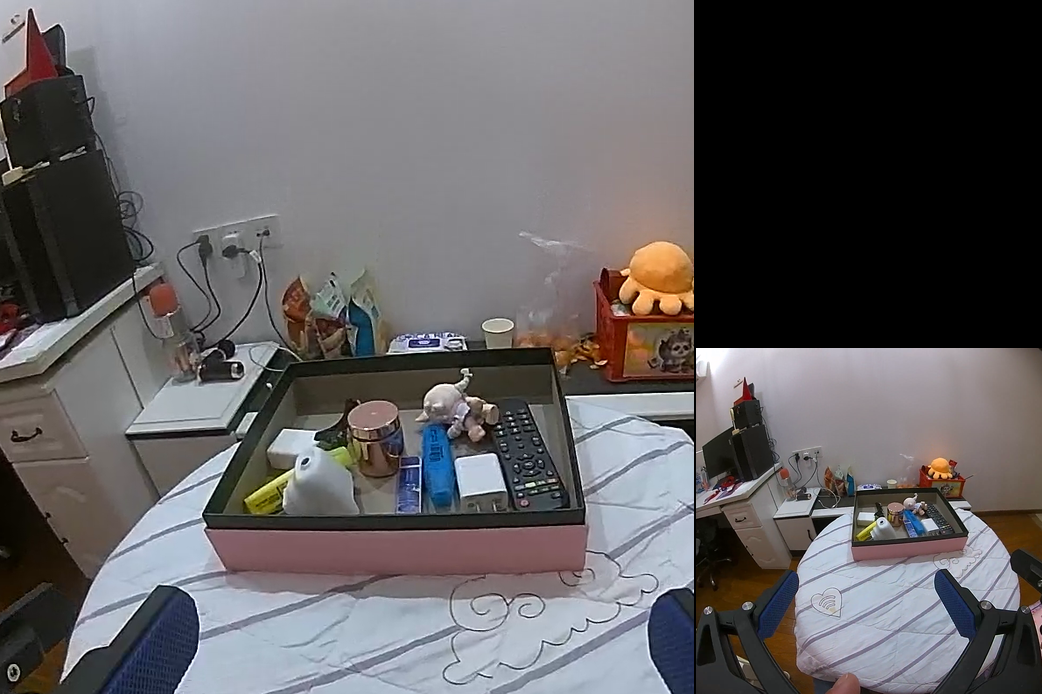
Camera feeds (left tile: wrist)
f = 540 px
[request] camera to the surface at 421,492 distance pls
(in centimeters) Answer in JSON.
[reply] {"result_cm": 41.8}
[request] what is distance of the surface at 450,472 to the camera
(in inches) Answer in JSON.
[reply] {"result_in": 17.0}
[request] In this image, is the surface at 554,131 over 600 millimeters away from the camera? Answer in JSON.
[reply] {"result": true}
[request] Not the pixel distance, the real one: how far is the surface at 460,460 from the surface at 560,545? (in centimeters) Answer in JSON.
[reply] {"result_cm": 12.5}
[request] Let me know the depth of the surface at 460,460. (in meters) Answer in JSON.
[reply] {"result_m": 0.433}
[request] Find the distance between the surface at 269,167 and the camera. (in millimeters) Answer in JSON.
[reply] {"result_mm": 1287}
